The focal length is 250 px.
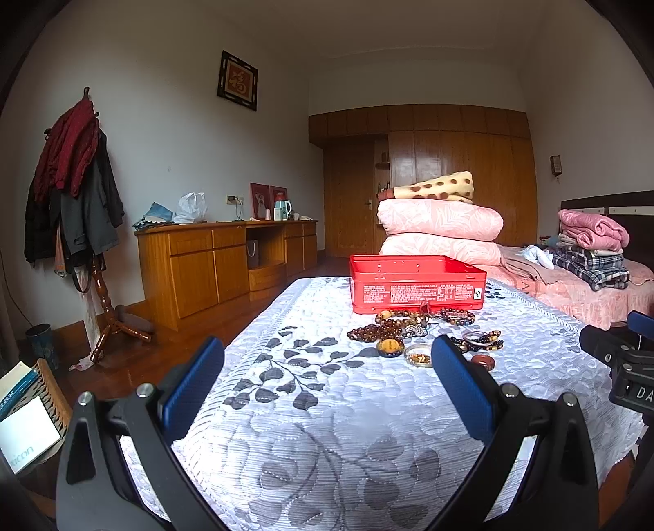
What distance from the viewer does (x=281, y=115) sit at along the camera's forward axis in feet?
10.03

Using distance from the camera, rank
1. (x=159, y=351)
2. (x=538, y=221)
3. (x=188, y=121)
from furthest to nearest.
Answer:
(x=538, y=221), (x=188, y=121), (x=159, y=351)

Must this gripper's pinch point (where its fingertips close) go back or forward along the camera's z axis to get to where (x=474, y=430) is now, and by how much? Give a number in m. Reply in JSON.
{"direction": "back", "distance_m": 0.072}

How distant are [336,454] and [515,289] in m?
0.57

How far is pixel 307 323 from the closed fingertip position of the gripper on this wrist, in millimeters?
243

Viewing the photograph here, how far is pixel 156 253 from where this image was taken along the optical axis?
4.492 ft

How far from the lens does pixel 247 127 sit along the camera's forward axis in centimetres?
246.9

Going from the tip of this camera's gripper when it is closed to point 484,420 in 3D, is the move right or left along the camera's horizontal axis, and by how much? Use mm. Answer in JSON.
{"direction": "right", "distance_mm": 48}

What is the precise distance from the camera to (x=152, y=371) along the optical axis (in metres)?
0.94

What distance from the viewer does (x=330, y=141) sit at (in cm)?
386.7

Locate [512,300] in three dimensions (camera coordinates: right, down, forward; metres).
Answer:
(0.384, 0.066, 0.420)

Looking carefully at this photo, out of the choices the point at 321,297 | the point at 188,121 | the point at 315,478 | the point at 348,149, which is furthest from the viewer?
the point at 348,149

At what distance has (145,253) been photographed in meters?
1.43

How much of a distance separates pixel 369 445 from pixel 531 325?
33.2 centimetres

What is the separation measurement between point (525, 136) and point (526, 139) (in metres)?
0.05

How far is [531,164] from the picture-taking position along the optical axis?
8.391 ft

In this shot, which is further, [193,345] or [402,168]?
[402,168]

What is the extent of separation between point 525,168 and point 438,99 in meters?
1.67

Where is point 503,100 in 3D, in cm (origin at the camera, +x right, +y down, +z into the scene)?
(269.5, -259.0, 250.6)

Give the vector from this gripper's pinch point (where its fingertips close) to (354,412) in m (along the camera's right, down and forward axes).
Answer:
(0.020, 0.080, 0.045)

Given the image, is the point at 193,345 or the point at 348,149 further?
the point at 348,149

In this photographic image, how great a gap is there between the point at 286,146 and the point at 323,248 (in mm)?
1940

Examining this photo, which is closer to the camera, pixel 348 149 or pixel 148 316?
pixel 148 316

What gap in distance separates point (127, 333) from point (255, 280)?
1193 mm

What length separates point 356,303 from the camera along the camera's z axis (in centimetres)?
40.4

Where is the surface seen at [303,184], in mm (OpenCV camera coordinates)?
(-395, -1316, 3781)

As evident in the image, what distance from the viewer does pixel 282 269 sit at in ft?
8.04
